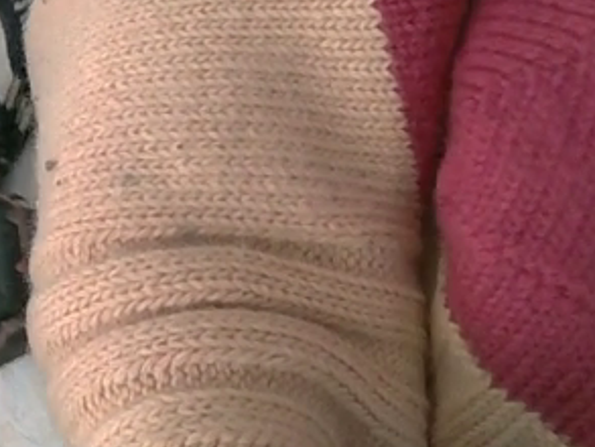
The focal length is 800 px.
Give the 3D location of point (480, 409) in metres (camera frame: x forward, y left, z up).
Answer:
(0.083, -0.018, -0.019)

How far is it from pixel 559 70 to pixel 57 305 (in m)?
0.055

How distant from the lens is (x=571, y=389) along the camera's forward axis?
7.7cm

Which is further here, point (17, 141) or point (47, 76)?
point (17, 141)

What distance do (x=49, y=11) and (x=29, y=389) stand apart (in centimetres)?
12.6

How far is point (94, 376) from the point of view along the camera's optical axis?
7.8 cm

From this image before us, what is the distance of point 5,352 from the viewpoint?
0.158 metres

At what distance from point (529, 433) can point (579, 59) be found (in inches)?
1.43

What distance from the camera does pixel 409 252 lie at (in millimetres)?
90

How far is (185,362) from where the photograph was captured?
0.076m

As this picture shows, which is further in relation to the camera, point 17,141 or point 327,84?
point 17,141

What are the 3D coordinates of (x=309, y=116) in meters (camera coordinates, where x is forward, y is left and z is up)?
(0.087, -0.001, 0.011)

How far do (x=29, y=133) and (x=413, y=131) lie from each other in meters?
0.165

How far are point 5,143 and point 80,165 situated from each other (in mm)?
150

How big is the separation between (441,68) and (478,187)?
1.4cm

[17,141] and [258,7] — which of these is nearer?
[258,7]

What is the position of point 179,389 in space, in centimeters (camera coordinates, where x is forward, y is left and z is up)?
(7.5, 1.1, -1.6)

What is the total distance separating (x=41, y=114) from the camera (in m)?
0.097

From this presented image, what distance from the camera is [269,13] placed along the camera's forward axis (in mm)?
86

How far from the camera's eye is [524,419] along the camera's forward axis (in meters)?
0.080

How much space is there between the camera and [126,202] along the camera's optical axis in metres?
0.084
